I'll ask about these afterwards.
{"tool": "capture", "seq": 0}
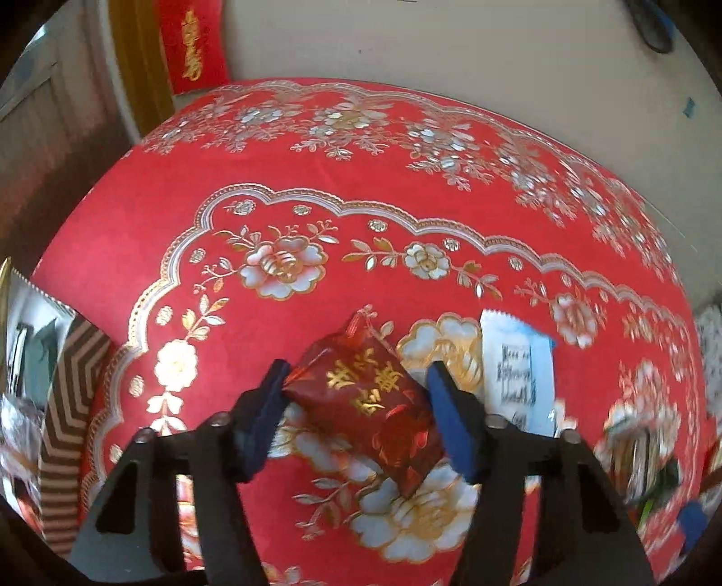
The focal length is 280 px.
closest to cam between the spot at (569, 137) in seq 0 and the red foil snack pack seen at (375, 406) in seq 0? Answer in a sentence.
The red foil snack pack seen at (375, 406) in seq 0 sits closer.

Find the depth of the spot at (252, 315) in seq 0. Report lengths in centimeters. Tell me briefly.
14 cm, roughly.

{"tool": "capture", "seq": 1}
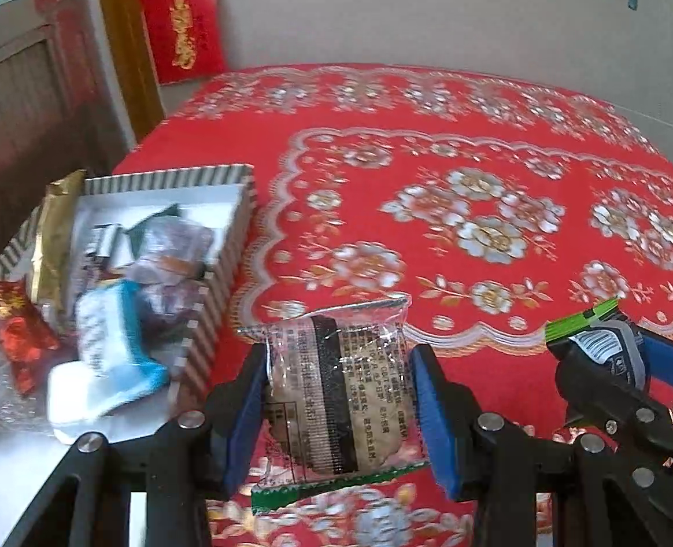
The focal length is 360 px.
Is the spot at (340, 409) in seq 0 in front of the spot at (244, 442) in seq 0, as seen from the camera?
no

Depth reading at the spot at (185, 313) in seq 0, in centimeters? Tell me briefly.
Depth: 13 cm.

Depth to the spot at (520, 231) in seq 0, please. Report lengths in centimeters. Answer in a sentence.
It's about 19 cm away.

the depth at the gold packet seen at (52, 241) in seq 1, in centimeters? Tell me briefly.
22 cm or so.

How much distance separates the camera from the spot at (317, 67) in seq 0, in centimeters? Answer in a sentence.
The depth is 33 cm.

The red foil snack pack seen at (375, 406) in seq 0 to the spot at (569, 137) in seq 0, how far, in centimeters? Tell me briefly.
Roughly 52 cm in a straight line.

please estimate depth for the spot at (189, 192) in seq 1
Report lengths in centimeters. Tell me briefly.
Close to 28 cm.

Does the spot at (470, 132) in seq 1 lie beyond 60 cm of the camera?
no

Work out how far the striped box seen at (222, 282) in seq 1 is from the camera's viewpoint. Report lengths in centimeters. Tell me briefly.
Around 21 cm.

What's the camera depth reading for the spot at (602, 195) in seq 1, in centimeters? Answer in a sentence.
I'd say 30 cm.

